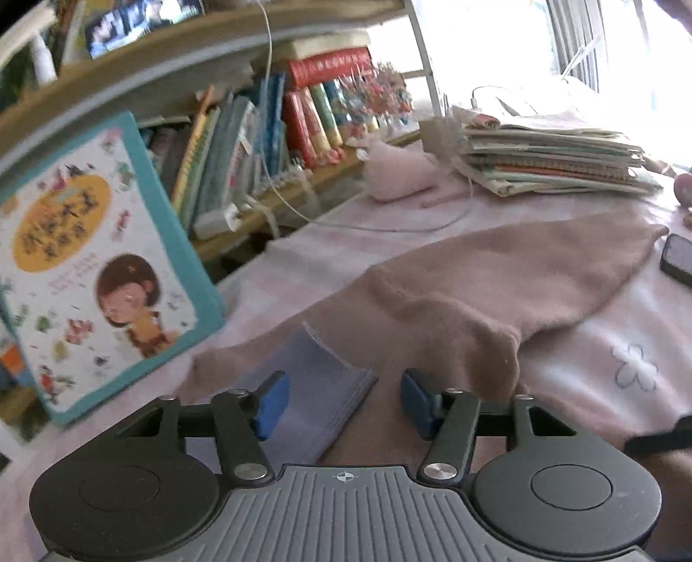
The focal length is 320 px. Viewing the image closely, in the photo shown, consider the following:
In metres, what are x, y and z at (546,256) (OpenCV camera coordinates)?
(0.169, -0.036, 0.235)

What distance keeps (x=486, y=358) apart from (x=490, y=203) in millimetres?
281

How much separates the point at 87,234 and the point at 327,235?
0.285m

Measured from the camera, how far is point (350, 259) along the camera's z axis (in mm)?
329

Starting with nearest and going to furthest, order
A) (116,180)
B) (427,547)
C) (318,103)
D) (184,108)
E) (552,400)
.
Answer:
(427,547)
(552,400)
(116,180)
(184,108)
(318,103)

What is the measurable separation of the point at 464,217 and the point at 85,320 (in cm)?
42.5

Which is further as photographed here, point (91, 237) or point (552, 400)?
point (91, 237)

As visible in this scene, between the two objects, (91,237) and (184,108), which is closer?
(91,237)

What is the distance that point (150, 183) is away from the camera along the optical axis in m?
0.285

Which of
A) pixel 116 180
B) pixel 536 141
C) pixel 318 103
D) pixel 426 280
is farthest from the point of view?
pixel 318 103

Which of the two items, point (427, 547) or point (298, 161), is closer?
point (427, 547)

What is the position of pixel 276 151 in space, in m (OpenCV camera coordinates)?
(-0.114, -0.239, 0.477)

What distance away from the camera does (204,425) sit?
0.090 meters

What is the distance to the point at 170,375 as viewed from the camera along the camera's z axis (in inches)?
10.33

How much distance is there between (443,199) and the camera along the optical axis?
38.6 cm

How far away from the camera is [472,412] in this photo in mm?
87

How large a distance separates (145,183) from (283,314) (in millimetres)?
210

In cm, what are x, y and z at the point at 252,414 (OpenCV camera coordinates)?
(-3.2, 3.9, 10.2)

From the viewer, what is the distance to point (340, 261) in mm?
322

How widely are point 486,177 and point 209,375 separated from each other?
0.373 metres

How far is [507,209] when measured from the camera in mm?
330

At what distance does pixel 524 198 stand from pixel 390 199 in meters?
0.180

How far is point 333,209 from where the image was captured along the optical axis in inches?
18.88
